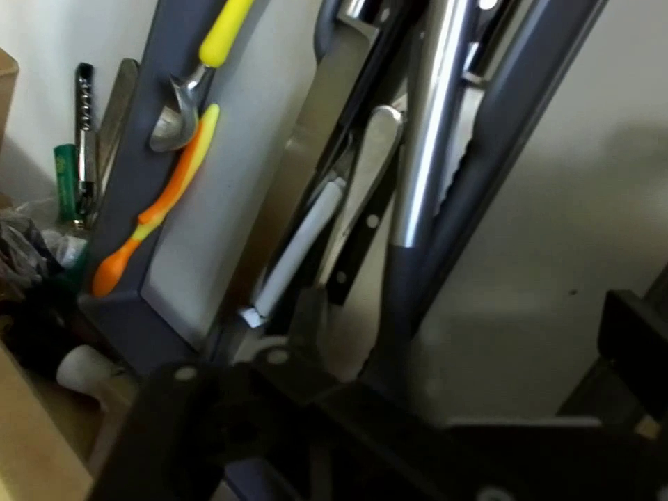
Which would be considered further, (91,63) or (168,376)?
(91,63)

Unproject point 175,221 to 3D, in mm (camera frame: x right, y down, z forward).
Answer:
(-120, -22, 399)

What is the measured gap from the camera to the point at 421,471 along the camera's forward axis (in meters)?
0.073

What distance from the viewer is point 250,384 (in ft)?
0.371

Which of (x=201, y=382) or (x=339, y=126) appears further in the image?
(x=339, y=126)

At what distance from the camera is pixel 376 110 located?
0.916 ft

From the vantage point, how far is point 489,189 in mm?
259

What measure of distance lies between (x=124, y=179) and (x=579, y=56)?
303mm

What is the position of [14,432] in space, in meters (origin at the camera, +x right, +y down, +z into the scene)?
(-0.106, 0.061, 0.177)

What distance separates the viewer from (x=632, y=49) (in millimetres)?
220

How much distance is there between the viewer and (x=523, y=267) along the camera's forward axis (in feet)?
0.836

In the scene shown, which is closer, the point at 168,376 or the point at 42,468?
the point at 168,376

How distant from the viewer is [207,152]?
0.373 m

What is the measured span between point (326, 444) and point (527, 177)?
7.81 inches

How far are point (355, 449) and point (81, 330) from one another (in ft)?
1.434

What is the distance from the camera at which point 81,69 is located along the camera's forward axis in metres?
0.464

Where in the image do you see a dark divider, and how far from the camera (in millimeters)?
(528, 104), 239 millimeters
